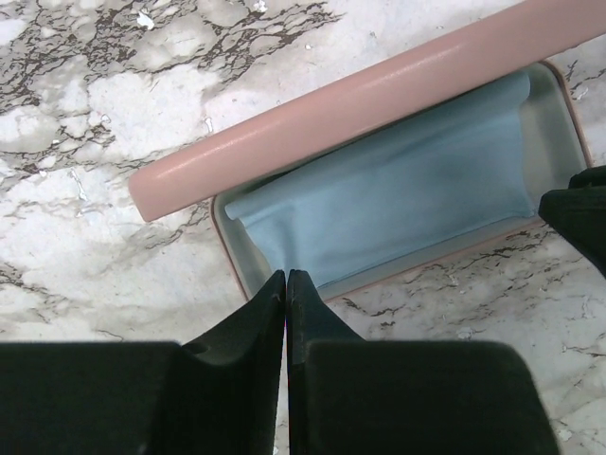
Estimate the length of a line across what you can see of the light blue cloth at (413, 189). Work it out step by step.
Actual size ≈ 12.9 cm
Edges: (263, 254), (521, 144)
Size in pixels = √((521 - 263)² + (254 - 144)²) = 280 px
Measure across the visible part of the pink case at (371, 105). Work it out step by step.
Actual size ≈ 1.4 cm
Edges: (358, 73), (379, 125)
Size in pixels = √((379 - 358)² + (125 - 73)²) = 56 px
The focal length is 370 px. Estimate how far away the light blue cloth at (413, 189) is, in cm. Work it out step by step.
Depth = focal length × actual size / size in pixels = 370 × 12.9 / 280 = 17.0 cm
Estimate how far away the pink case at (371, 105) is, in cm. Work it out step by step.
Depth = focal length × actual size / size in pixels = 370 × 1.4 / 56 = 9.2 cm
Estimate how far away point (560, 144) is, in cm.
16.8
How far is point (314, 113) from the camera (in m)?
0.095
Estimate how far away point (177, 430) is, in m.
0.033
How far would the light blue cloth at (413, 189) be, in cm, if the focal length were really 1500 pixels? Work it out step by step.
Depth = focal length × actual size / size in pixels = 1500 × 12.9 / 280 = 69.1 cm
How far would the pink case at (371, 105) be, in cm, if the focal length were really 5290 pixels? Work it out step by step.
Depth = focal length × actual size / size in pixels = 5290 × 1.4 / 56 = 132.2 cm
